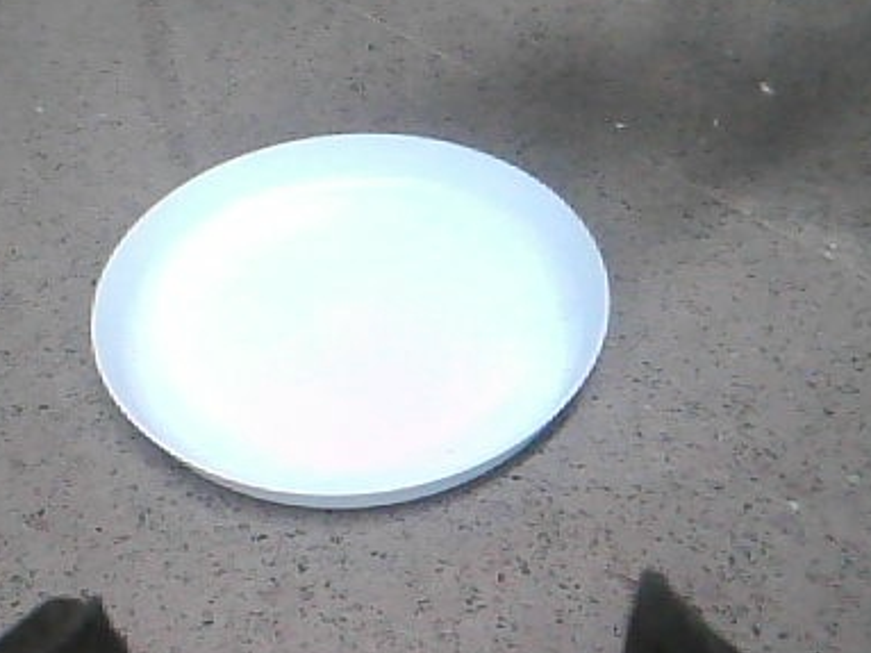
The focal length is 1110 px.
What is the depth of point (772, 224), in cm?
43.6
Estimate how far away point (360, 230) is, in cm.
44.3
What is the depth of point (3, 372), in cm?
41.1
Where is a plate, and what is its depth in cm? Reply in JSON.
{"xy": [346, 319], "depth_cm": 41.1}
